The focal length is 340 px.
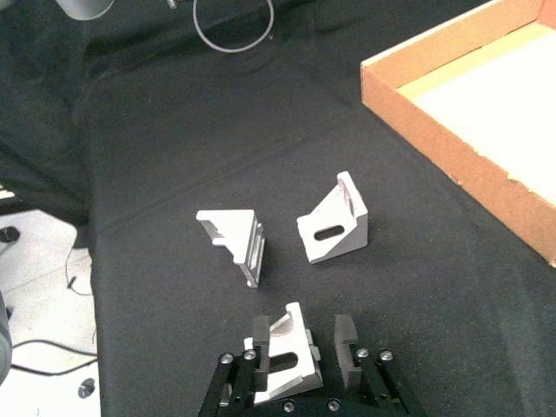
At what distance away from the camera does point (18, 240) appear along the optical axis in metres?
1.36

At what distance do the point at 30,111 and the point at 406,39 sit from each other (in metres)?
0.93

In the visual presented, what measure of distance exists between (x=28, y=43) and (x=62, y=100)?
14.7 centimetres

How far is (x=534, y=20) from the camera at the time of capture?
0.33 meters

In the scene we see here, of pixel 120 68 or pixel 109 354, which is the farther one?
pixel 120 68

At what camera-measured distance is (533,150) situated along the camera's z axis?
0.811 feet

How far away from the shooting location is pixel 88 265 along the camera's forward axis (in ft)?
3.93

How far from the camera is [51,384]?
2.352ft

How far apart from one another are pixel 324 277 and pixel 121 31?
0.50m

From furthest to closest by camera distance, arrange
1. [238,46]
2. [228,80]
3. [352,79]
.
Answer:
[238,46], [228,80], [352,79]

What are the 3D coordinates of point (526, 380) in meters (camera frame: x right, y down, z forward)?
(0.126, 0.086, 0.171)

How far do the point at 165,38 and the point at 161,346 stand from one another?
0.42m

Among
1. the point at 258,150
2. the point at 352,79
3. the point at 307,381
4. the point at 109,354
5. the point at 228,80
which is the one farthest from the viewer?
the point at 228,80

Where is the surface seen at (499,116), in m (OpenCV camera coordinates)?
(0.179, -0.074, 0.272)

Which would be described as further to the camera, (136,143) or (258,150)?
(136,143)

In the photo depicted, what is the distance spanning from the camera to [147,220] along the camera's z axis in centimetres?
28.5

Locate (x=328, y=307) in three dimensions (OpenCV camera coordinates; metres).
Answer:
(0.032, 0.061, 0.213)

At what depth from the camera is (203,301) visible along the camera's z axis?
0.23m

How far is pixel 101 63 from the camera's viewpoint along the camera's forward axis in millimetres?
466

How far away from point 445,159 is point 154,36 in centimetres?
43.4

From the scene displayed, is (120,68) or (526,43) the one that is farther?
(120,68)

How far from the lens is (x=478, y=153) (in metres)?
0.21

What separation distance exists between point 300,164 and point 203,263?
0.11m
